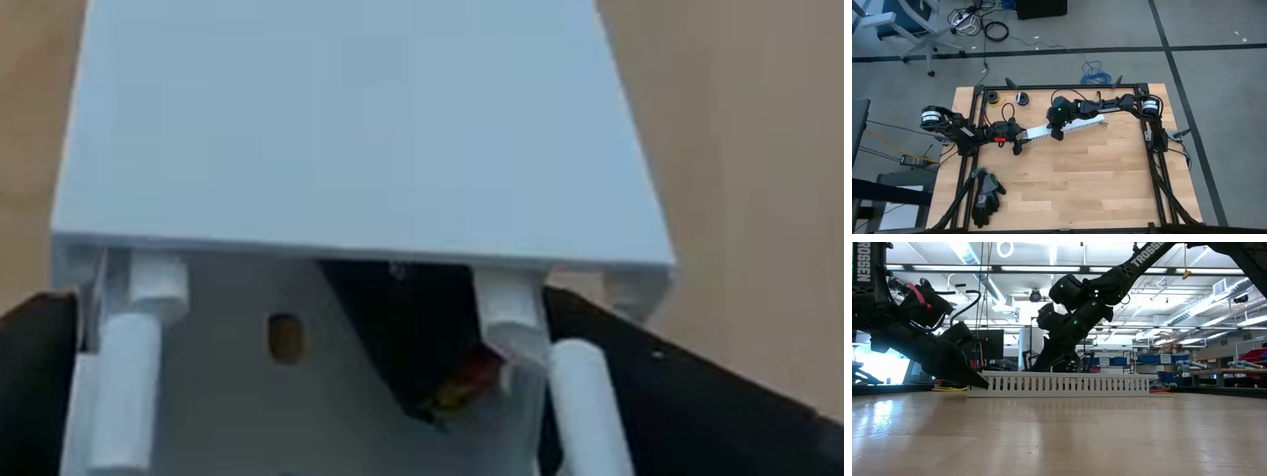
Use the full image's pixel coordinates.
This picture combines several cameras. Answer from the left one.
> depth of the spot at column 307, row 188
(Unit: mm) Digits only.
91
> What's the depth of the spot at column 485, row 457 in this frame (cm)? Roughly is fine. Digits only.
12
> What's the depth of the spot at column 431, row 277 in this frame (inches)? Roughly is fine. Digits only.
4
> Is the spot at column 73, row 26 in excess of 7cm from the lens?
yes
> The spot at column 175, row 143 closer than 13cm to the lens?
yes
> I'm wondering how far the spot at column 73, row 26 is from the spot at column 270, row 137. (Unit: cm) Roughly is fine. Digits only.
8
